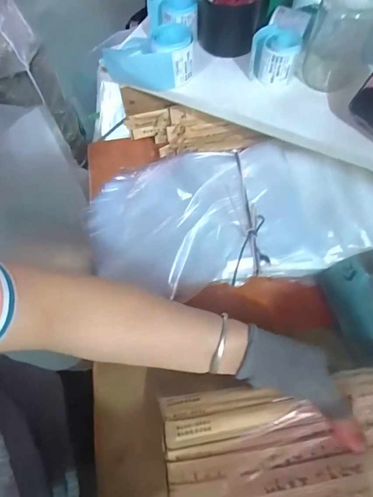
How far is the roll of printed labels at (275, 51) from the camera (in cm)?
47.6
